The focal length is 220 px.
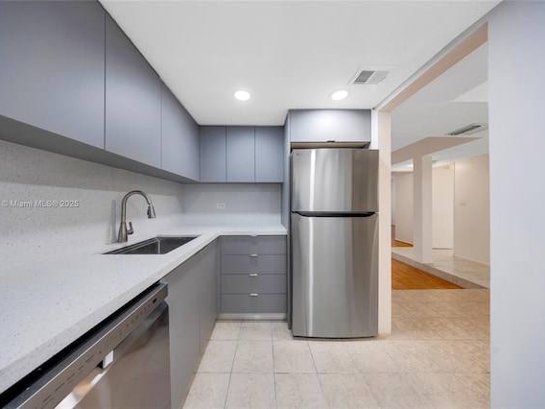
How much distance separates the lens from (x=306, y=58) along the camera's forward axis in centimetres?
136

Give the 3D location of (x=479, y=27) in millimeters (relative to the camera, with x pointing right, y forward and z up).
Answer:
(1022, 1122, 880)

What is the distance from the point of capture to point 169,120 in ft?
5.56

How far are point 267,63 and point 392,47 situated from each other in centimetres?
75

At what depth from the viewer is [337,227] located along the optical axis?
1926mm

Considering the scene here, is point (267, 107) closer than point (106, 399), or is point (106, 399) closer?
point (106, 399)

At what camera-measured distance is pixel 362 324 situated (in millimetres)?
1977

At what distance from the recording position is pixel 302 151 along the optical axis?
1.92 metres

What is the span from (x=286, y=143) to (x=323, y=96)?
1.85 ft

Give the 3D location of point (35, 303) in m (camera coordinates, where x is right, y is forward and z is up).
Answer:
(-0.71, 0.61, -0.30)

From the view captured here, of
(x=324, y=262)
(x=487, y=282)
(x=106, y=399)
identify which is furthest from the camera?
(x=487, y=282)

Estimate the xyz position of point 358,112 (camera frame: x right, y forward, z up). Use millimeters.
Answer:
(825, 2139, 892)

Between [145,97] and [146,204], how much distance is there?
99 cm

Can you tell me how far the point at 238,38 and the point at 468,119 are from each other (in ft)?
9.54

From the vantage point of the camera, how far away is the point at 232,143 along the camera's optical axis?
2.54 meters

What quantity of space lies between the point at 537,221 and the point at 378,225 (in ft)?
3.79

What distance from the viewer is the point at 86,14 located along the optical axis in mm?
872

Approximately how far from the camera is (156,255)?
1.16m

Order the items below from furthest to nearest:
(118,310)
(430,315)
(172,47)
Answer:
(430,315), (172,47), (118,310)

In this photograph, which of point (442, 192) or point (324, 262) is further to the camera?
point (442, 192)

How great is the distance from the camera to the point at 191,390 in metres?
1.41

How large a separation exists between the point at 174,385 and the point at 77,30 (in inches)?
67.5

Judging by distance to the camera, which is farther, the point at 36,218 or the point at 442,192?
the point at 442,192
